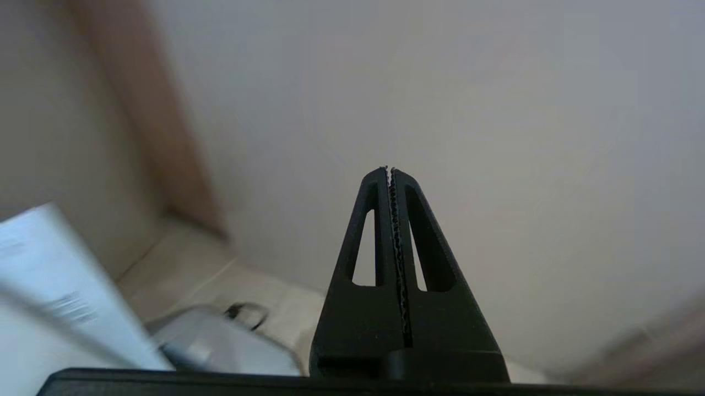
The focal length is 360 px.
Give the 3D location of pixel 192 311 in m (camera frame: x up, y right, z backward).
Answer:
(-0.221, -0.319, -0.699)

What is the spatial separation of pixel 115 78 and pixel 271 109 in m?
0.470

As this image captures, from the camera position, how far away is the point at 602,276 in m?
0.555

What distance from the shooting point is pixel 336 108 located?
0.533 meters

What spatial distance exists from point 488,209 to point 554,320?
0.313 metres

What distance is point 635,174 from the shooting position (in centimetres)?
42.5

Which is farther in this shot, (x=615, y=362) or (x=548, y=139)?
(x=615, y=362)

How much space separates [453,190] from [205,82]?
447mm

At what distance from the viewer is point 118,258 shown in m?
0.956

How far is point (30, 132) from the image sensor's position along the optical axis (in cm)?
68.9

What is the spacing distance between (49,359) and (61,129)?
65.9cm

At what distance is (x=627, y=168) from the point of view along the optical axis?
0.424 meters

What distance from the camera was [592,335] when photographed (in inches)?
26.37

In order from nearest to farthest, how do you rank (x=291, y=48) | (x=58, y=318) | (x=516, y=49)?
(x=58, y=318) < (x=516, y=49) < (x=291, y=48)

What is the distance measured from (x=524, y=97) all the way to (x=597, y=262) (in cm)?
30.5

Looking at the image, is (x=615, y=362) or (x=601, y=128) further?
(x=615, y=362)

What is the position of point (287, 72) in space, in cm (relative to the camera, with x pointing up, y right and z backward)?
(18.7, -9.8, -52.1)

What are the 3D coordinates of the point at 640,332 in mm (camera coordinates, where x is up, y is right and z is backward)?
(-232, 498, -610)

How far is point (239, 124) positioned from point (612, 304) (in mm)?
716

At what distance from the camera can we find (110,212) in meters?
0.899

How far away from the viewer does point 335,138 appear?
1.887 ft

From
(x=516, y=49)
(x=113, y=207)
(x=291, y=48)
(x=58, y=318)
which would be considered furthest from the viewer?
(x=113, y=207)

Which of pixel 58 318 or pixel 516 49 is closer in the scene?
pixel 58 318
